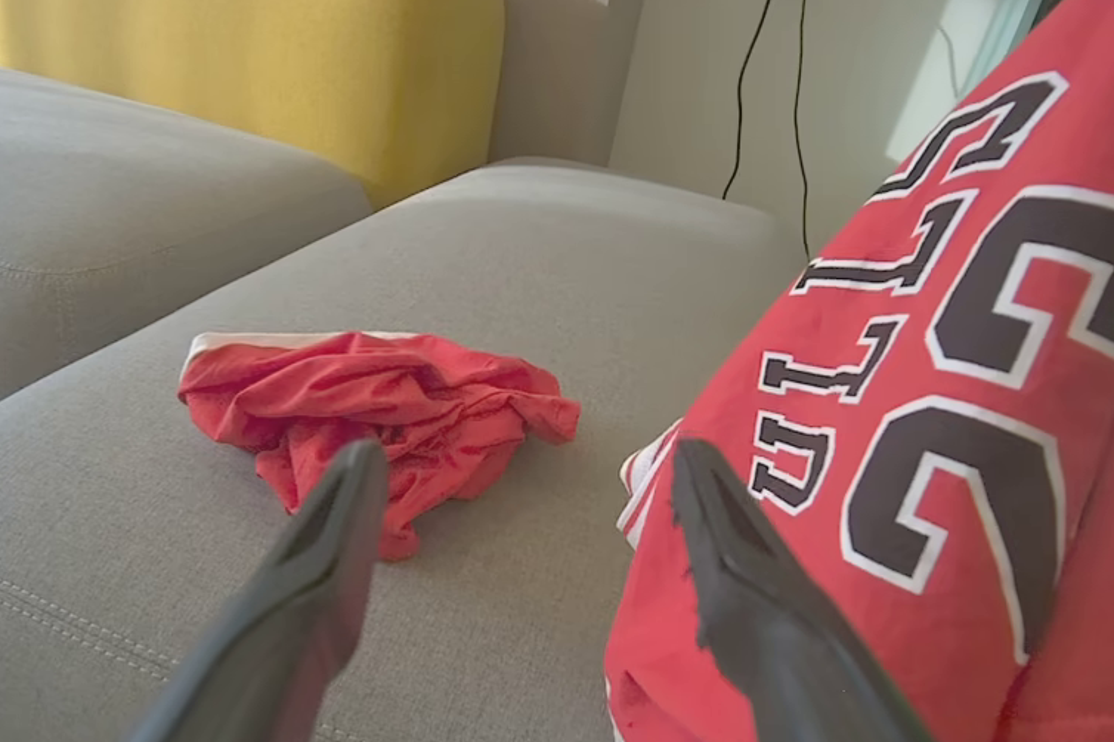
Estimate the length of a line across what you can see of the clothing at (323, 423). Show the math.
Real size ≈ 18.0 cm
Endpoints: (181, 383), (500, 473)
Size in the image = sqrt((500 - 181)^2 + (473 - 383)^2) = 331 px
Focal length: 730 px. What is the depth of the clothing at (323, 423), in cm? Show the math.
Depth = focal length * real size / size in the image = 730 * 18.0 / 331 = 39.7 cm
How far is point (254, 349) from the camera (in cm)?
39.4
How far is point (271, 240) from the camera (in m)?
0.87
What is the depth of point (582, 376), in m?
0.57
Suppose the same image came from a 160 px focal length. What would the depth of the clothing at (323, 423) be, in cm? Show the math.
Depth = focal length * real size / size in the image = 160 * 18.0 / 331 = 8.7 cm
